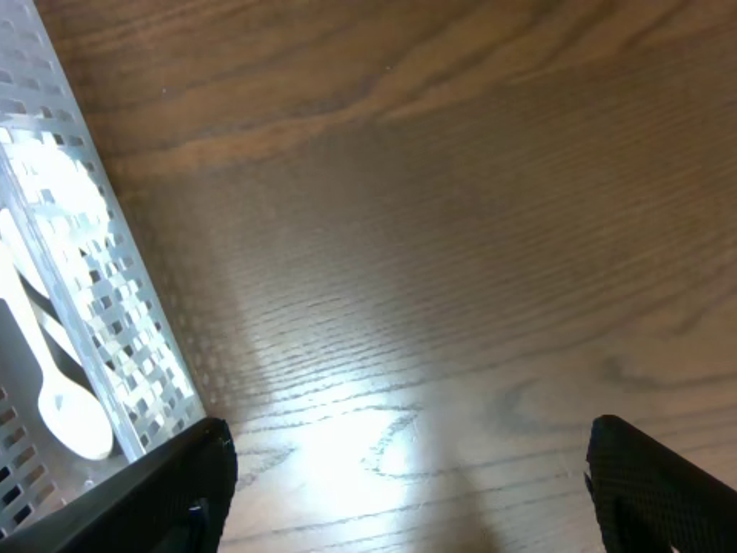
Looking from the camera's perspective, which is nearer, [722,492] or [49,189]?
[722,492]

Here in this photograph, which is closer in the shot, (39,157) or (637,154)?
(39,157)

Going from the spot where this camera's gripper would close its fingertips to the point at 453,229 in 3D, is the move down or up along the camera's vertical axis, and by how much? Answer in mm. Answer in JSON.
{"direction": "up", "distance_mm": 63}

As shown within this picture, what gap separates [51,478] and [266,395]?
0.481ft

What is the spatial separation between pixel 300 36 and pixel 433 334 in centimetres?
19.0

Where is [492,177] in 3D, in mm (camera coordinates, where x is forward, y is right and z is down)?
(289, 73, -58)

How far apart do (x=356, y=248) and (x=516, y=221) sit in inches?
3.84

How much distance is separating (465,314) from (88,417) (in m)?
0.240

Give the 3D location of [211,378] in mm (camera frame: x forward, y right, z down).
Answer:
(324, -99, 65)

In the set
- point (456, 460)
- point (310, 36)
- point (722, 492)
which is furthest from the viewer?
point (456, 460)

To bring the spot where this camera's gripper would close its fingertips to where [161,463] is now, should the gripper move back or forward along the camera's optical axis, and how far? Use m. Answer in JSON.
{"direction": "back", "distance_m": 0.020}

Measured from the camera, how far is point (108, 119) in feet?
0.943

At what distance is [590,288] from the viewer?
30.4 centimetres

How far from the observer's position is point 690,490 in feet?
0.203

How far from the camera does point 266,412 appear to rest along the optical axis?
12.93 inches

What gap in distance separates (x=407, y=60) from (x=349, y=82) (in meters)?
0.035

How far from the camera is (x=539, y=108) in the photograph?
0.279 metres

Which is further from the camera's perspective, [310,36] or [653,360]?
[653,360]

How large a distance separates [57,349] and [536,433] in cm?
30.4

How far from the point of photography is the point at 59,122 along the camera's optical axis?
260 mm

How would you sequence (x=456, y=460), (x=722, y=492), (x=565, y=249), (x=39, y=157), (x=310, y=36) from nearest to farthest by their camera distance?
1. (x=722, y=492)
2. (x=39, y=157)
3. (x=310, y=36)
4. (x=565, y=249)
5. (x=456, y=460)

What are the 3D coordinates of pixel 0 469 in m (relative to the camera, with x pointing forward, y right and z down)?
(0.299, -0.210, 0.111)

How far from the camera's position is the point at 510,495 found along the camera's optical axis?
34.0 cm

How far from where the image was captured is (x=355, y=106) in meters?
0.282

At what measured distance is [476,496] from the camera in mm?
341

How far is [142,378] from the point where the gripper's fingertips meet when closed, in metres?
0.208

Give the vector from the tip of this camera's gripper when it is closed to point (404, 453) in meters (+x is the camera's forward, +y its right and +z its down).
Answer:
(0.239, 0.019, 0.085)
